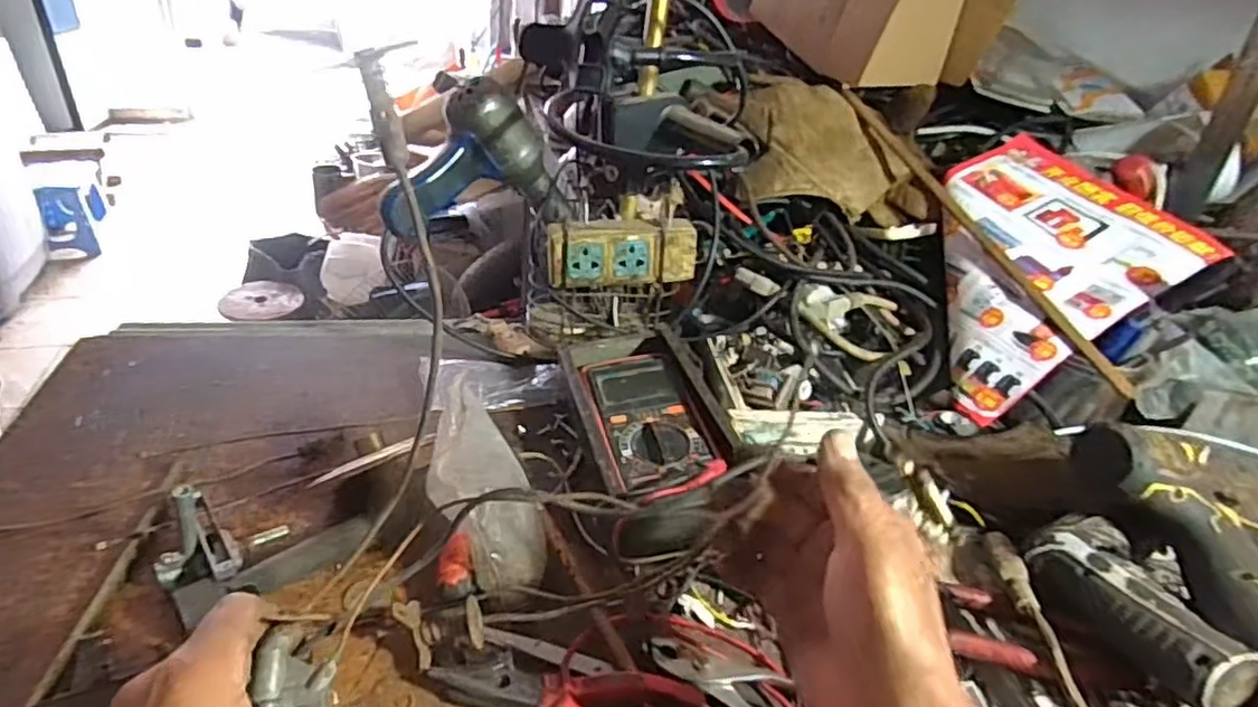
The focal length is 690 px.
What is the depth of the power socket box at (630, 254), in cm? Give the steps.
Endpoints: (546, 257), (697, 251)
True span ~ 13.7 cm
Span in the image = sqrt((697 - 546)**2 + (257 - 251)**2) = 151 px
Distance from the camera = focal length * true span / span in the image = 690 * 13.7 / 151 = 62.6 cm
